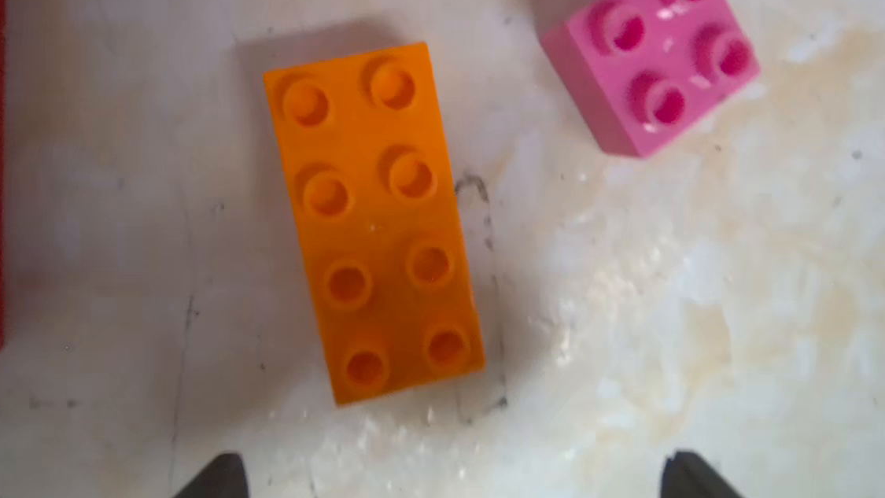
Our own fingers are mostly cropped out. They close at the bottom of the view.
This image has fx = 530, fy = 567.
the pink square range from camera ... 107 millimeters
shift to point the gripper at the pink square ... Right by 41 millimeters, up by 63 millimeters
